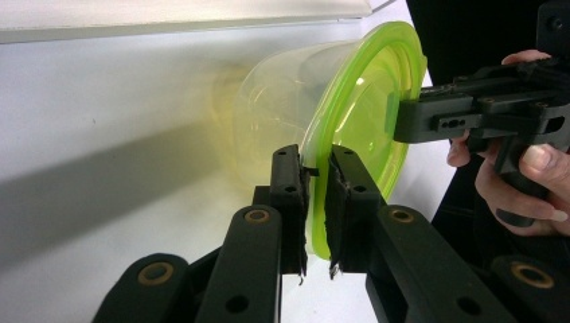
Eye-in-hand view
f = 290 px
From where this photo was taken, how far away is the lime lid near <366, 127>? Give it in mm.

147 millimeters

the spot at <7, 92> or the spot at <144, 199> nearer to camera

the spot at <7, 92>

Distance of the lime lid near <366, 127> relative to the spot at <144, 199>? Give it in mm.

109 millimeters

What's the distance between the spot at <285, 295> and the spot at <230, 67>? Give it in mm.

138 millimeters

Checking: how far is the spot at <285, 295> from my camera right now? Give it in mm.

172 millimeters

